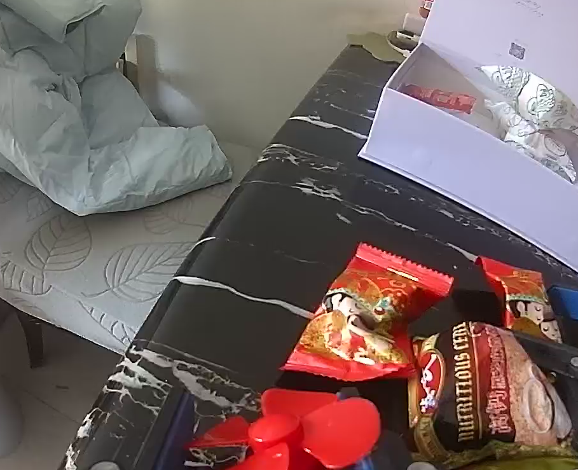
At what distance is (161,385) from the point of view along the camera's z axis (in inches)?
5.64

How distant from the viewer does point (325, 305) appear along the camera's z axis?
0.170 meters

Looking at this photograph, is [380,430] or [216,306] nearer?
[380,430]

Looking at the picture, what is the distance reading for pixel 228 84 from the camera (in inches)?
30.14

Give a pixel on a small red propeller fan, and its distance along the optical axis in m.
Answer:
(288, 444), 0.089 m

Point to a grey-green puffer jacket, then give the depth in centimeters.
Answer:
(34, 51), 48.4 centimeters

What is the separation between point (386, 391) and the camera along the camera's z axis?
0.513 feet

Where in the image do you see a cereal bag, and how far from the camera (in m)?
[485,393], 0.110 m

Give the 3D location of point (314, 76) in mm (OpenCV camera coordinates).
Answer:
(51, -305, 704)

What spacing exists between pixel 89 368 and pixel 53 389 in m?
0.118

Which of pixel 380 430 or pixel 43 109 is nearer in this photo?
pixel 380 430

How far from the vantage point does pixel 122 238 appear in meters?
0.563

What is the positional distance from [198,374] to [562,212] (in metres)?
0.261

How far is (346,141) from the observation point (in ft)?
0.995

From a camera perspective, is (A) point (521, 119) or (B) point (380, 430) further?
(A) point (521, 119)

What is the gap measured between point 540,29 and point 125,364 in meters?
0.545

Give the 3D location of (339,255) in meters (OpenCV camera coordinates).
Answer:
(0.027, 0.011, 0.212)

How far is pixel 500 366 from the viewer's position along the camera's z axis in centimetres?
11.4

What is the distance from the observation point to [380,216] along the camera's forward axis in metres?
0.242

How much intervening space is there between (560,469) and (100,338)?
1.768ft
